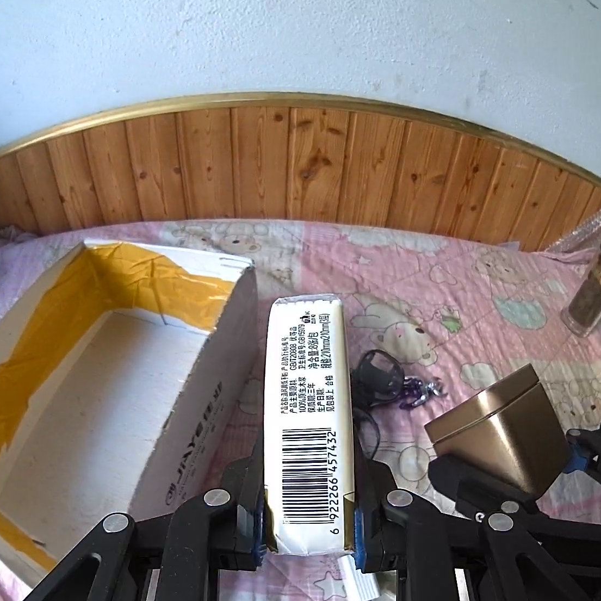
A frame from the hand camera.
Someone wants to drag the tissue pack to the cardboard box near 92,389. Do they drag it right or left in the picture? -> left
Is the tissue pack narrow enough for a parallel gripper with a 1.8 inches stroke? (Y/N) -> Y
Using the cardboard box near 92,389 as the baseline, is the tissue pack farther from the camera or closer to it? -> closer
